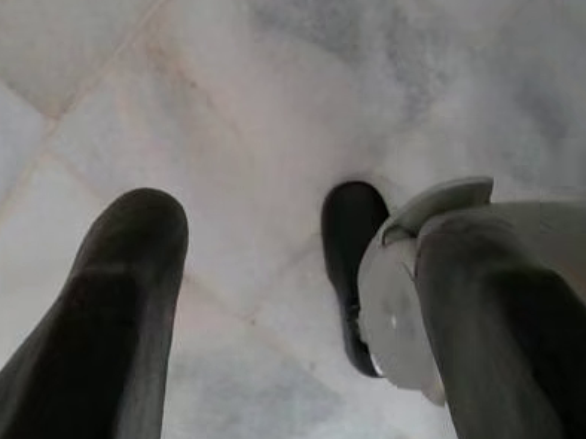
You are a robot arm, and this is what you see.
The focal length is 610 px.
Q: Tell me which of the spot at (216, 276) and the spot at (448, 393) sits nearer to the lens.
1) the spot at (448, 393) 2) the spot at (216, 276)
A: 1
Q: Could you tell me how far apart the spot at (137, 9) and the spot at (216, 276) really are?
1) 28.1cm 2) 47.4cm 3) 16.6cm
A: 1
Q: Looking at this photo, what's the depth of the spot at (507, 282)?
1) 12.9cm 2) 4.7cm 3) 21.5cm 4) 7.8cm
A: 4
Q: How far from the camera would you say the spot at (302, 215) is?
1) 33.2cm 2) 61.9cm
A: 2
